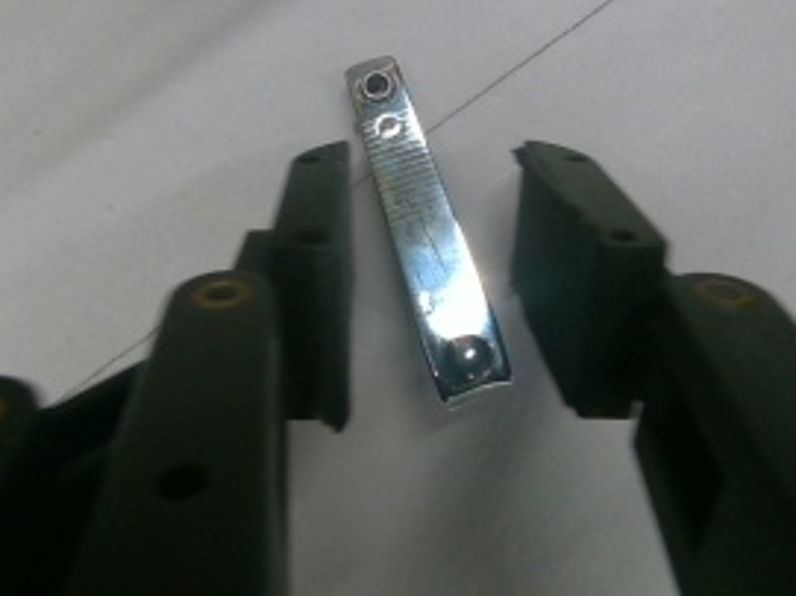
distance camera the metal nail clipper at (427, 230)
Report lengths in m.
0.104 m.
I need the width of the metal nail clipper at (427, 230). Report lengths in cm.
1.0 cm.
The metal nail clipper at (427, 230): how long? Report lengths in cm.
5.8 cm.
